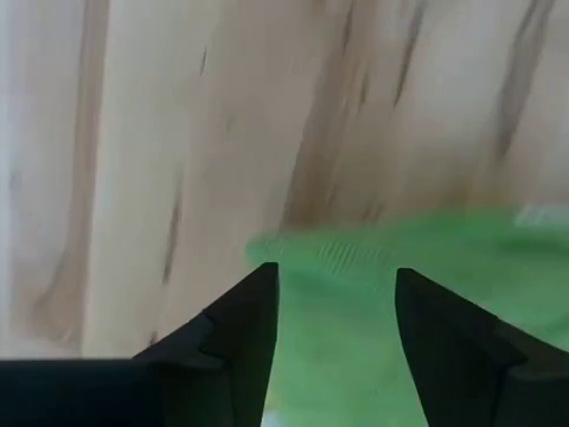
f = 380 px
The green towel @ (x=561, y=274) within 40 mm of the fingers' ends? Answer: no
